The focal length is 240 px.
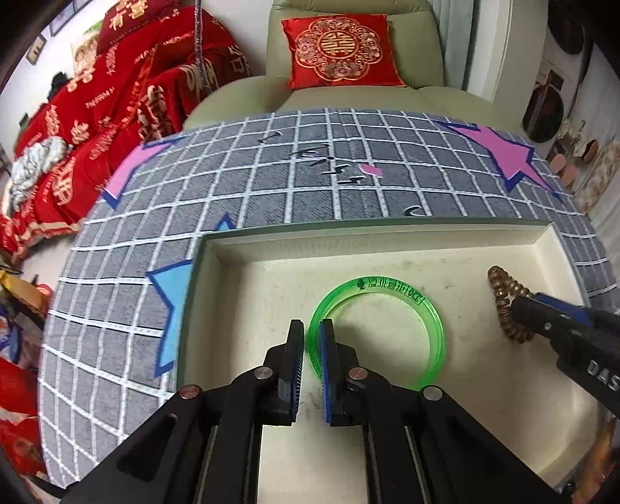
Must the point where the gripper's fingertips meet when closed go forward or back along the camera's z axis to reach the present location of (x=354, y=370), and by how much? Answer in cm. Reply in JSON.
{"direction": "back", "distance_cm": 5.4}

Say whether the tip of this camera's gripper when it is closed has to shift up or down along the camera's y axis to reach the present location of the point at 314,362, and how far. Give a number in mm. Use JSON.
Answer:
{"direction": "down", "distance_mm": 19}

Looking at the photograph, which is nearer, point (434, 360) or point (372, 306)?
point (434, 360)

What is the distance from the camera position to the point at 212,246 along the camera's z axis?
0.466ft

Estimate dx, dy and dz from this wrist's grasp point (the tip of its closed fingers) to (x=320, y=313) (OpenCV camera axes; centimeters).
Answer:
(0.5, -0.7, 0.6)

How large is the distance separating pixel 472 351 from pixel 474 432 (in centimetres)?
9.6

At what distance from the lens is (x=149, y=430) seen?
4.3cm

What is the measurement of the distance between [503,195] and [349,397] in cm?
26.7

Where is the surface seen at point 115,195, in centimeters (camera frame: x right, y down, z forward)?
(-27.2, -9.6, 23.6)

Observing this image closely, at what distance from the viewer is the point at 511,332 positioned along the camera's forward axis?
0.116m

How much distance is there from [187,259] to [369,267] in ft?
0.453

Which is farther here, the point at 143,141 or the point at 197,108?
the point at 143,141

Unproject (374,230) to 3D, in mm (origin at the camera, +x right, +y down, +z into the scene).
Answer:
(38, -21, 142)

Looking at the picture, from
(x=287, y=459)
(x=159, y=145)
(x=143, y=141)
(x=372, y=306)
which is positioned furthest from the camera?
(x=143, y=141)

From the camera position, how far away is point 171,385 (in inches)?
4.80

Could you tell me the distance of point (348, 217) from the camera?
7.25 inches

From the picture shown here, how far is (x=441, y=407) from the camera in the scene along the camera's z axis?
0.179ft

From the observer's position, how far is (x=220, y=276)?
5.90 inches

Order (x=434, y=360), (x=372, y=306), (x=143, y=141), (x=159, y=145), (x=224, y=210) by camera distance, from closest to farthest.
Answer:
(x=434, y=360), (x=372, y=306), (x=224, y=210), (x=159, y=145), (x=143, y=141)

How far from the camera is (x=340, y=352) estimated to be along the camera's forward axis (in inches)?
3.73

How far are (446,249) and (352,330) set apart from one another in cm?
9.3

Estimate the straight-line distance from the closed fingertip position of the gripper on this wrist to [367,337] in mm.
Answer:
33

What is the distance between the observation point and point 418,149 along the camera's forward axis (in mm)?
234

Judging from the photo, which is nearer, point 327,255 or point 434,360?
point 434,360

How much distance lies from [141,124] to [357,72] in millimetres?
748

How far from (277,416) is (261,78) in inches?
35.32

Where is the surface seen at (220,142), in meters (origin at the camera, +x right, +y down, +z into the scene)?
(-0.122, -0.163, 0.269)
